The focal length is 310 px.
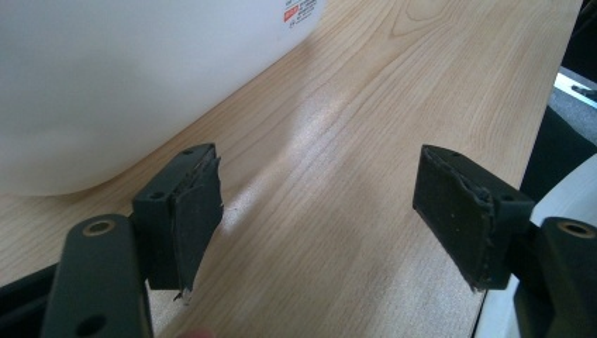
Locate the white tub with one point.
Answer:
(106, 78)

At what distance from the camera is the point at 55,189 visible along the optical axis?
0.10m

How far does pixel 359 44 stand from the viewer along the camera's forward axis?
0.607 ft

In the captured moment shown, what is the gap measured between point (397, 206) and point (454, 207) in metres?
0.05

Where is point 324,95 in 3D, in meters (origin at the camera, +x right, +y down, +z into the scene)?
(0.013, -0.039, 0.159)

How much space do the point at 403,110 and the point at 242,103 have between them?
0.09m

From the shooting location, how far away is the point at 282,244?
11.6 centimetres

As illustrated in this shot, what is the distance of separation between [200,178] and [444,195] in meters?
0.07

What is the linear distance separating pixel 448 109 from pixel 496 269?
4.65 inches

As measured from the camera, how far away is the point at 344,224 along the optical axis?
0.410 feet

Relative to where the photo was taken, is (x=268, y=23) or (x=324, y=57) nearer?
(x=268, y=23)

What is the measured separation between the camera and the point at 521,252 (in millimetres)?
69

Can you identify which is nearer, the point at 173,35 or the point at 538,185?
the point at 173,35

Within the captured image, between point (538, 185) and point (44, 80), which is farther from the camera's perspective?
point (538, 185)

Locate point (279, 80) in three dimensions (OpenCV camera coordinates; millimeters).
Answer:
(-10, -46, 158)

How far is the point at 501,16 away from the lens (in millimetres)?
235

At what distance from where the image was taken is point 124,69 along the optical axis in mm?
87

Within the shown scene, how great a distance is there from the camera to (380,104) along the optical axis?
0.535 ft
